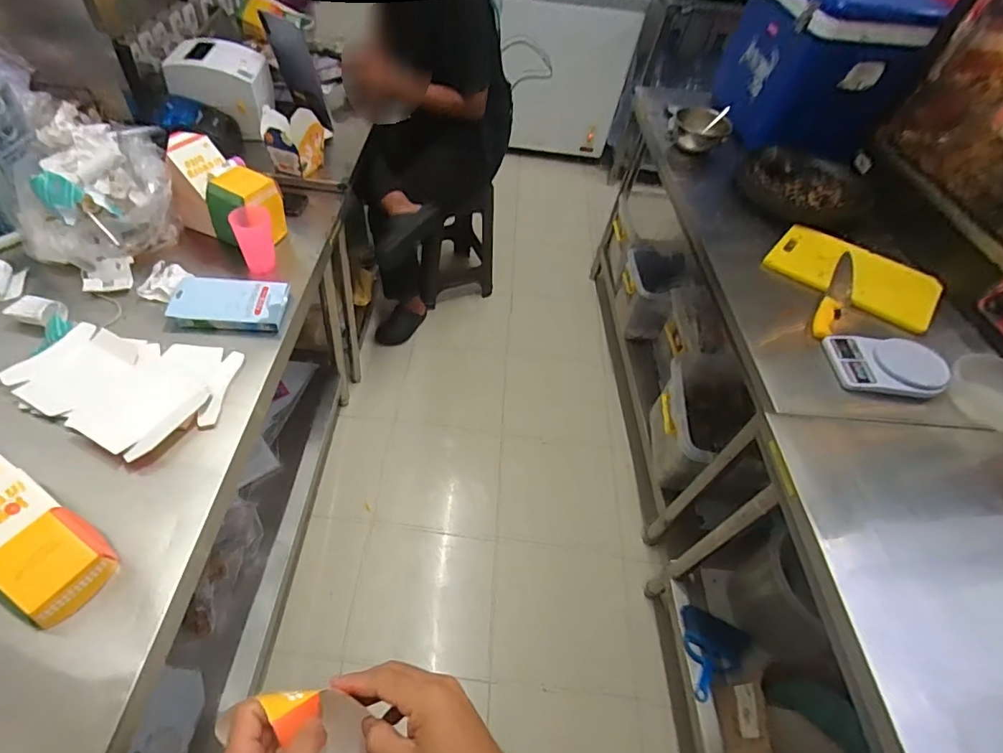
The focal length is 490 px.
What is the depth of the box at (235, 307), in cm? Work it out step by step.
Edges: (168, 301), (287, 309)
True span ≈ 23.2 cm
Apparent span = √((287 − 168)² + (309 − 301)²) = 119 px
Distance from the camera = focal length × true span / apparent span = 490 × 23.2 / 119 = 95.5 cm
